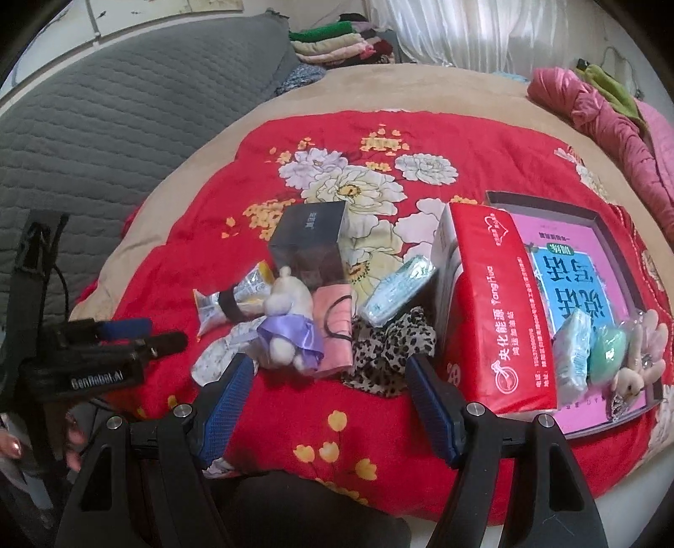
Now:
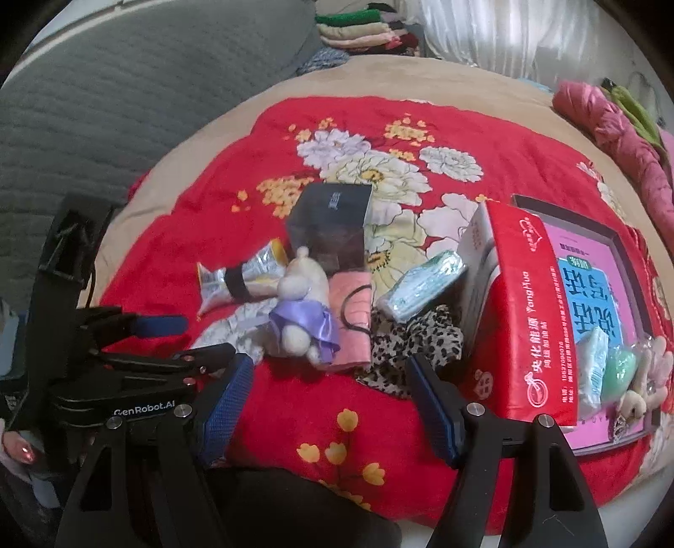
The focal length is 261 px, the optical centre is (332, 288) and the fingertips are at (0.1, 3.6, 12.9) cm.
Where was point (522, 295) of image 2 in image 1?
[487, 288]
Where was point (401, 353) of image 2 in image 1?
[380, 355]
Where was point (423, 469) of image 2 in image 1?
[414, 462]
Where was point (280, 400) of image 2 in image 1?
[274, 406]
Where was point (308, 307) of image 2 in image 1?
[292, 320]
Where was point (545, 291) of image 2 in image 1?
[512, 282]
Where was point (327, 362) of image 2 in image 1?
[312, 368]
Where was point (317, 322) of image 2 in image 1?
[300, 333]
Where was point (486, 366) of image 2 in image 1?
[455, 359]
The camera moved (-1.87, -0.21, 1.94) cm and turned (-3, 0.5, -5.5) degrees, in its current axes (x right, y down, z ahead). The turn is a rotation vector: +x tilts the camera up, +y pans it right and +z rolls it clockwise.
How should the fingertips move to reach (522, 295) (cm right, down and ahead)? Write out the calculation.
In image 1: (487, 288)
Lens distortion: too large to triangulate
Depth ≈ 13.1 cm
Right of the camera ≈ 11.9 cm
Down from the camera ≈ 0.4 cm
From the fingertips = (right, down, depth) - fingertips = (11.9, 0.4, 13.1) - (0.1, 3.6, 12.9) = (11.8, -3.2, 0.2) cm
Between the fingers? no
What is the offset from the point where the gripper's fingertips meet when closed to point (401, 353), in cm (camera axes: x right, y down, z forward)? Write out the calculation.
In image 1: (380, 355)
Lens distortion: small
Without the rotation = (380, 355) rotated by (3, -0.5, 5.5) degrees = (371, 345)
Parallax in x = 371 - 401 = -30 px
Pixels from centre = 371 - 332 = 39 px
Depth = (focal length × move right - pixels from centre × move ahead) / parallax = (261 × (-1.87) - 39 × 1.94) / (-30) = (-488.07 - 75.66) / (-30) = -563.73 / (-30) = 18.8 cm
Right of the camera ≈ 5.3 cm
Down from the camera ≈ 4.9 cm
From the fingertips = (right, down, depth) - fingertips = (5.3, 4.9, 18.8) - (0.1, 3.6, 12.9) = (5.2, 1.3, 5.9) cm
Between the fingers? no
